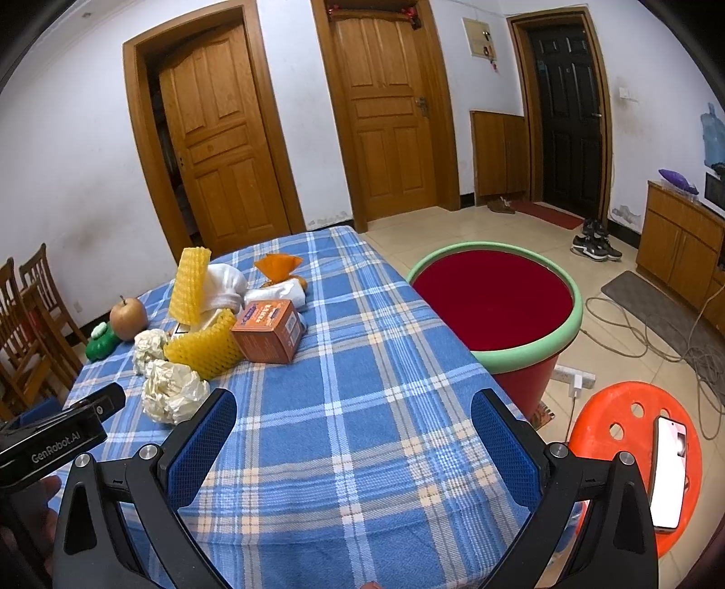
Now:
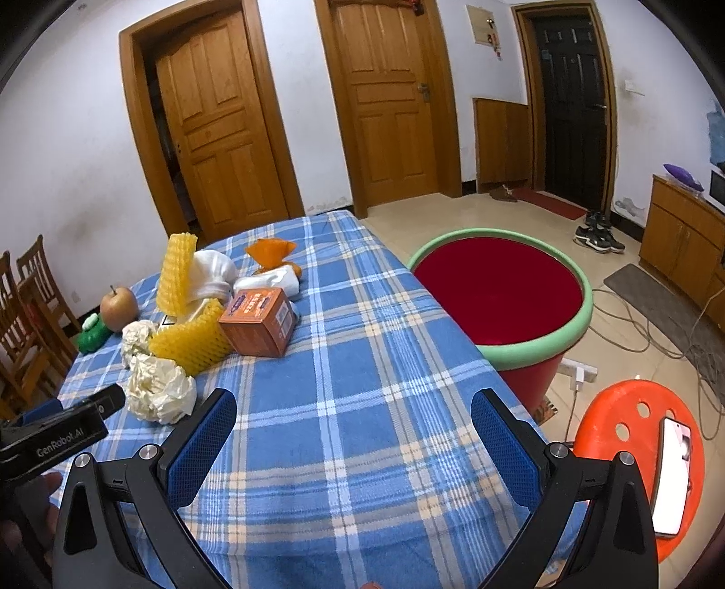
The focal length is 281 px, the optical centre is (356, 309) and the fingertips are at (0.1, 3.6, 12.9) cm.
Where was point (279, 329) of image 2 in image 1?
[288, 337]
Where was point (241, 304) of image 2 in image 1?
[253, 314]
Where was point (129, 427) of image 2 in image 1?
[141, 430]
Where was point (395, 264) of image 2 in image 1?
[395, 277]
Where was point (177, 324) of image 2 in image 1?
[191, 333]
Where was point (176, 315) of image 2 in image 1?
[190, 324]
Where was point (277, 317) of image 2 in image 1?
[286, 326]
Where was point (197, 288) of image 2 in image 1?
[210, 299]
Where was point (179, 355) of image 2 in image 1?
[193, 361]
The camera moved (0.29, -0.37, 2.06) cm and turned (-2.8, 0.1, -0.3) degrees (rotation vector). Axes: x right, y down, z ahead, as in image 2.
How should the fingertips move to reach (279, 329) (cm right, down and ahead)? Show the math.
Match in image 1: (288, 337)
Lens distortion: small
Without the rotation = (288, 337) rotated by (2.8, -0.1, 0.3) degrees = (288, 323)
Parallax in x = 288 - 279 = 9 px, too small to triangulate
Depth by eye ≈ 23.0 cm
Right of the camera ≈ -6.5 cm
Down from the camera ≈ 1.6 cm
From the fingertips = (right, down, depth) - fingertips = (-6.5, 1.6, 23.0) - (0.1, 3.6, 12.9) = (-6.6, -2.0, 10.1) cm
Between the fingers? no
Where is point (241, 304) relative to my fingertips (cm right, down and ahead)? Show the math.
Match in image 1: (253, 314)
Lens distortion: too large to triangulate
Depth by eye ≈ 22.9 cm
Right of the camera ≈ -9.9 cm
Down from the camera ≈ -0.4 cm
From the fingertips = (right, down, depth) - fingertips = (-9.9, -0.4, 22.9) - (0.1, 3.6, 12.9) = (-10.0, -4.0, 10.0) cm
Between the fingers? no
